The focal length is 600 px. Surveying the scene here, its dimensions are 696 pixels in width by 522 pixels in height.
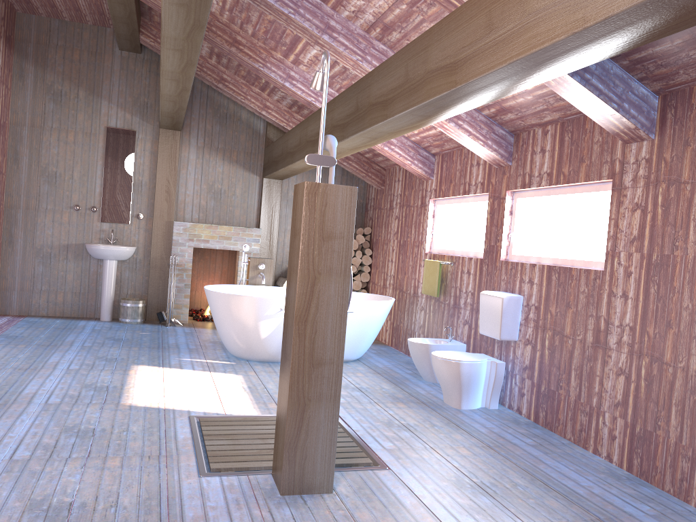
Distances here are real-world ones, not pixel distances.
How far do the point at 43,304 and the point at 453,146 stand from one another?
5305 millimetres

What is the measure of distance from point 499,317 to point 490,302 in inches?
7.2

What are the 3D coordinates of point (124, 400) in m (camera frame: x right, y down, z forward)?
(-1.54, 0.96, 4.15)

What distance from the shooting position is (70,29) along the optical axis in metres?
7.37

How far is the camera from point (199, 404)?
165 inches

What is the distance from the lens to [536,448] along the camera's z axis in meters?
3.85

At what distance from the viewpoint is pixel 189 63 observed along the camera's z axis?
4546 millimetres

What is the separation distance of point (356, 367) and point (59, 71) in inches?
202

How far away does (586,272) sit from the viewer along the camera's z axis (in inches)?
158

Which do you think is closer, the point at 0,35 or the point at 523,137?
the point at 523,137

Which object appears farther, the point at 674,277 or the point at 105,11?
the point at 105,11

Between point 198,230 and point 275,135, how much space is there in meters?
1.64

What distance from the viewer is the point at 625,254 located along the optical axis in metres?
3.68

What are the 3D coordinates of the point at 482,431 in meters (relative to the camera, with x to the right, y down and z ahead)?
(0.91, 1.16, 4.10)

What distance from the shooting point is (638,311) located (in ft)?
11.6

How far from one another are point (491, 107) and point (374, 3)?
48.9 inches

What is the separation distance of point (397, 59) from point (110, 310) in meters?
5.35

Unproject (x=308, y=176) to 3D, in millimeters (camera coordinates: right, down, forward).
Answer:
(-543, -1175, 8370)

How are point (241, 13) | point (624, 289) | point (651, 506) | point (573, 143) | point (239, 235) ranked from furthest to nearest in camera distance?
point (239, 235) > point (241, 13) > point (573, 143) > point (624, 289) > point (651, 506)

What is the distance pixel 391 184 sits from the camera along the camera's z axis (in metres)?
7.69

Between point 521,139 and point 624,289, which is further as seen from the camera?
point 521,139

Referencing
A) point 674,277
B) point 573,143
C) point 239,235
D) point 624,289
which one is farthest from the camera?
point 239,235

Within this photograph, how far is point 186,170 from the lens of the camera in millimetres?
7871
